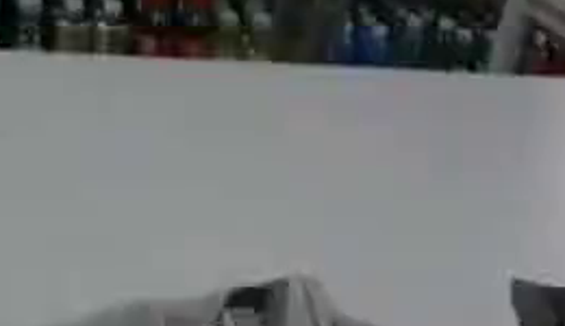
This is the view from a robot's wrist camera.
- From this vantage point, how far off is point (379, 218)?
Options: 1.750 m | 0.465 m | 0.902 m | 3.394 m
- 0.465 m
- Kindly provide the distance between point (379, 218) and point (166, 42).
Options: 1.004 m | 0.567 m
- 1.004 m
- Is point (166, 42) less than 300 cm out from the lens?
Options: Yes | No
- Yes
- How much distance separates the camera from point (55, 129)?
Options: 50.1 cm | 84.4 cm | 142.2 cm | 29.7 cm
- 50.1 cm
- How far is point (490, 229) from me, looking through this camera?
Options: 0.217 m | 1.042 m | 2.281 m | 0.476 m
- 0.476 m
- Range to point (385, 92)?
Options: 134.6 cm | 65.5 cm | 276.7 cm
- 65.5 cm
